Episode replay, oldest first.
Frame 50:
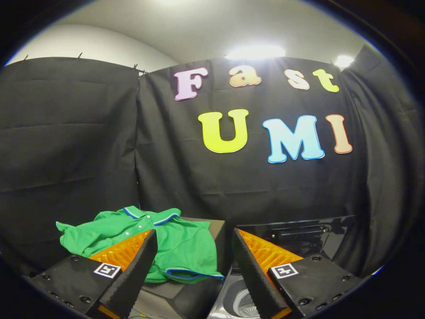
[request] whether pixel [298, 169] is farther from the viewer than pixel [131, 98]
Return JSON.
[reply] {"answer": false}
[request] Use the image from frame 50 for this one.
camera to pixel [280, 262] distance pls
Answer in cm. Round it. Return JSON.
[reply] {"answer_cm": 7}
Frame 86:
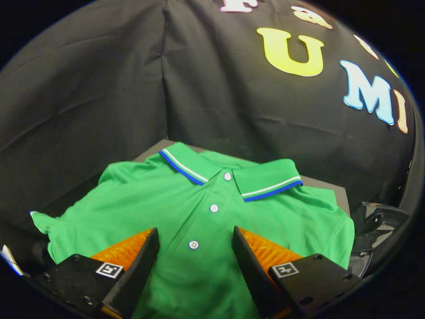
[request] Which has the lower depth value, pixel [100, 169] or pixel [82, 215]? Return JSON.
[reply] {"answer": "pixel [82, 215]"}
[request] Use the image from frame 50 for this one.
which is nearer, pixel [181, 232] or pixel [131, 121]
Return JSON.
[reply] {"answer": "pixel [181, 232]"}
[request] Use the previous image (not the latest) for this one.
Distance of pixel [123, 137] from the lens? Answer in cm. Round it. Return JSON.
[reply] {"answer_cm": 91}
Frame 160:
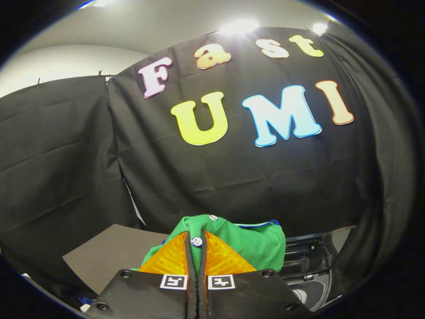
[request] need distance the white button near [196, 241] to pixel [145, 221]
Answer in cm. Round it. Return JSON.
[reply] {"answer_cm": 107}
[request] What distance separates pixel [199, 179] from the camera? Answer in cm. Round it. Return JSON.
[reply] {"answer_cm": 89}
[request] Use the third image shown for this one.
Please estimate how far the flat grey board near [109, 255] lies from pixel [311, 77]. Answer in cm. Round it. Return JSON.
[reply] {"answer_cm": 123}
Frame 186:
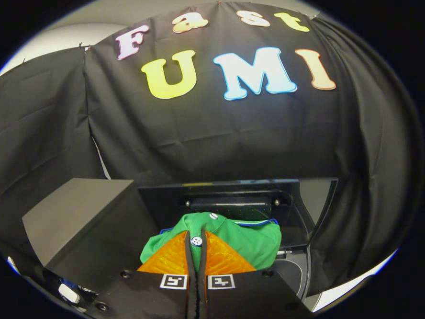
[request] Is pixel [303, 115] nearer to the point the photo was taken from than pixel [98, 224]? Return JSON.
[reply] {"answer": false}
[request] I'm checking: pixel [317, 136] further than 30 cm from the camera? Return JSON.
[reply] {"answer": true}
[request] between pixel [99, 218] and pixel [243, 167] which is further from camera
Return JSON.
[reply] {"answer": "pixel [243, 167]"}
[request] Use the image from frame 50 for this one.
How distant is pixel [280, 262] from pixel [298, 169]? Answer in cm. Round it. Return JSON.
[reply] {"answer_cm": 88}
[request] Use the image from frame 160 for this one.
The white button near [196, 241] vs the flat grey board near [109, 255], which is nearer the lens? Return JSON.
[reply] {"answer": "white button"}
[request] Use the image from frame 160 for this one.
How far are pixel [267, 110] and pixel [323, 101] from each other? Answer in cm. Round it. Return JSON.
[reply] {"answer_cm": 34}
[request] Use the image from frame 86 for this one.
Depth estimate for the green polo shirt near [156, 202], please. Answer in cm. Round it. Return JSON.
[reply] {"answer_cm": 17}
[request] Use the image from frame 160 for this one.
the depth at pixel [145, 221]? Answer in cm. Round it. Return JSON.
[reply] {"answer_cm": 97}
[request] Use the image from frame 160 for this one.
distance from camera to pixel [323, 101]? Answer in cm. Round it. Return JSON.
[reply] {"answer_cm": 62}
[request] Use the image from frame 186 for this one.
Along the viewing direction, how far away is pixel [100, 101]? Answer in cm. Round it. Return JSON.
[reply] {"answer_cm": 76}
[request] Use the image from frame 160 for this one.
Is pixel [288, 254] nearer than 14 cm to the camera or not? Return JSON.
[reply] {"answer": false}
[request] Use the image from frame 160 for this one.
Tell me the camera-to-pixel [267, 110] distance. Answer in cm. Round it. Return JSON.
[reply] {"answer_cm": 73}
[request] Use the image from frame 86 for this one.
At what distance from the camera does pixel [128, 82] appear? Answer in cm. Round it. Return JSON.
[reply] {"answer_cm": 51}
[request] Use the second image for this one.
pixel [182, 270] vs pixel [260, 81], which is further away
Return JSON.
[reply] {"answer": "pixel [260, 81]"}
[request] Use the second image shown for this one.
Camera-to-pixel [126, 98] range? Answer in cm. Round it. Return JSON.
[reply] {"answer_cm": 54}
